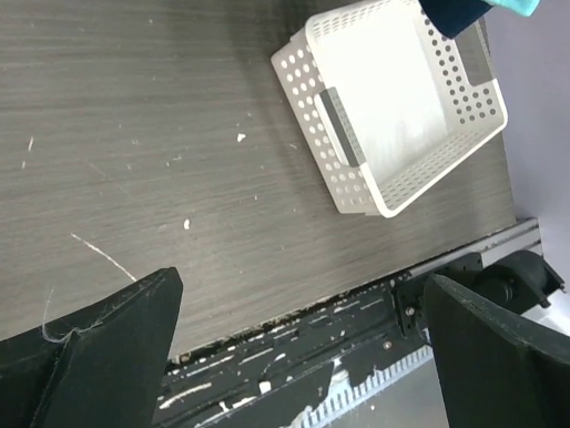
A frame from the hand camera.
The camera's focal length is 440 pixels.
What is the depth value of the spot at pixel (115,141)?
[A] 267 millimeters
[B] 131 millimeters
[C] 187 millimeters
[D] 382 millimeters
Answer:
D
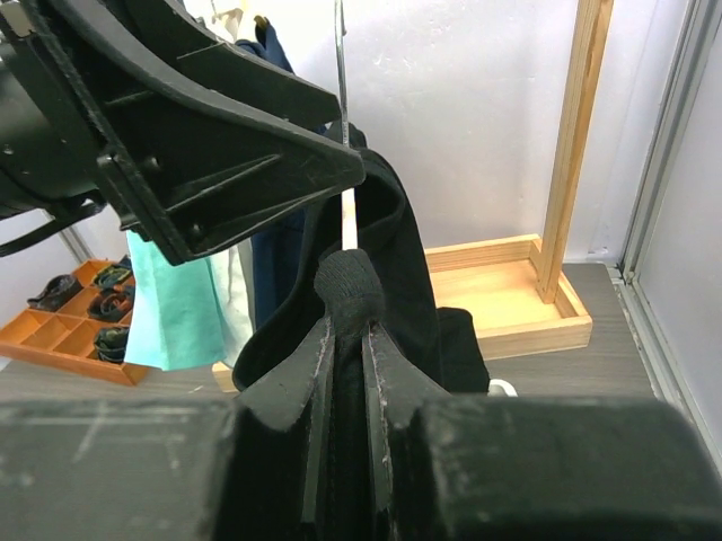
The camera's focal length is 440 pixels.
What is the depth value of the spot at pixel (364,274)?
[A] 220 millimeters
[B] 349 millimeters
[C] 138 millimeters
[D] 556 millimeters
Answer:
C
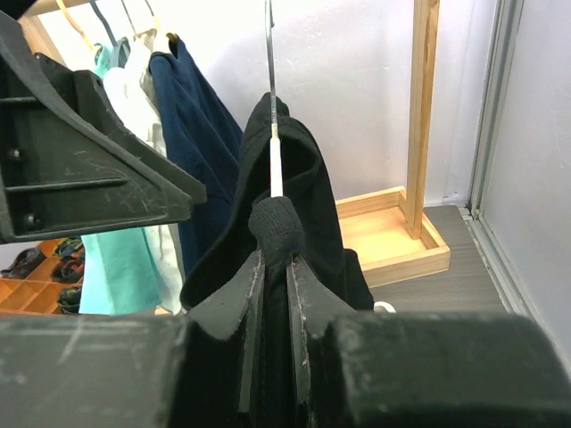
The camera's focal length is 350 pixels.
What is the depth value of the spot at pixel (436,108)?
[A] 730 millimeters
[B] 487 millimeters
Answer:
A
